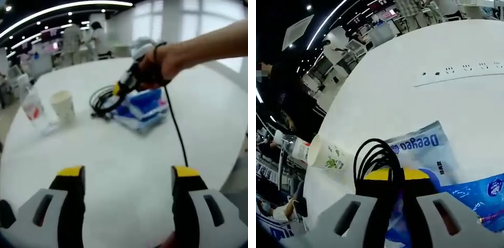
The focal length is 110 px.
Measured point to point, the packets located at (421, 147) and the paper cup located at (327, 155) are 16.8 cm apart.
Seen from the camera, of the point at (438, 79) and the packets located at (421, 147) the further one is the point at (438, 79).
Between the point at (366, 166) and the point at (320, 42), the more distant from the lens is the point at (320, 42).
